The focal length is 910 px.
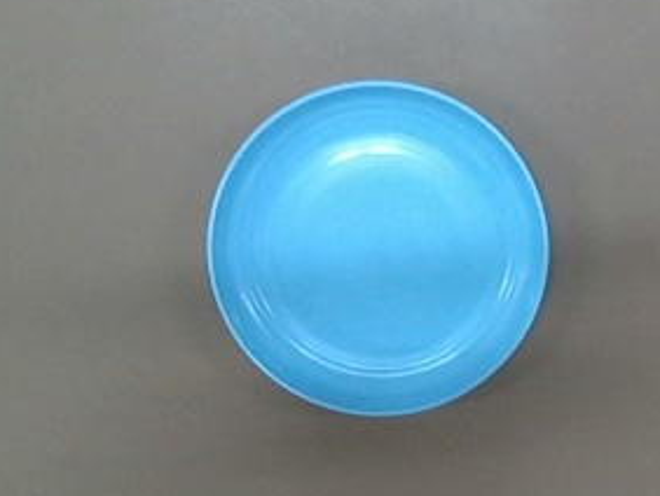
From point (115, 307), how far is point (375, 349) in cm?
16.0

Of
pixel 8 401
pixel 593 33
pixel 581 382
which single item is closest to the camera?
pixel 593 33

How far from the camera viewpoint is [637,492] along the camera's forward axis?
56.0 cm

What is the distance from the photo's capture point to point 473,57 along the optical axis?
527 millimetres

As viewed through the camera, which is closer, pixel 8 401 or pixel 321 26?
pixel 321 26

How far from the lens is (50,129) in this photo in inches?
22.05

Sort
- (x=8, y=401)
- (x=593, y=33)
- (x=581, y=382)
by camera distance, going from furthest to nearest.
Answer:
(x=8, y=401)
(x=581, y=382)
(x=593, y=33)

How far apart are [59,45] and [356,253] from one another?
0.213 metres

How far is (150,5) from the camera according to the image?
54.2 cm

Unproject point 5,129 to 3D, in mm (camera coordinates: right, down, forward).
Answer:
(-190, -71, 563)

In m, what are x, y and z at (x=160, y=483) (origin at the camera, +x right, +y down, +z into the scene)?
(-0.104, 0.147, 0.590)

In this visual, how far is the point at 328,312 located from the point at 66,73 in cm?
20.9

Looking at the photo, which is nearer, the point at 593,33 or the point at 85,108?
the point at 593,33

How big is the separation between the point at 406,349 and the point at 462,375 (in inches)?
1.50

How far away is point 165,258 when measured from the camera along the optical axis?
566 millimetres

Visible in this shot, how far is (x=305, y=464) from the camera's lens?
22.81 inches

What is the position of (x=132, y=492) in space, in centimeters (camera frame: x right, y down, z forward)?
(-12.2, 15.3, 59.3)

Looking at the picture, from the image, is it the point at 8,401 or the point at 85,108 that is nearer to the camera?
the point at 85,108

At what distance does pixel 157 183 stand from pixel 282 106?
88 mm

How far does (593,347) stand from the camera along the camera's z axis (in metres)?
0.548

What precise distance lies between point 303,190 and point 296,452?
16.5 cm

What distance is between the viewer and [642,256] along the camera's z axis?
0.536 m

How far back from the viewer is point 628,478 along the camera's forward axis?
55.9 centimetres
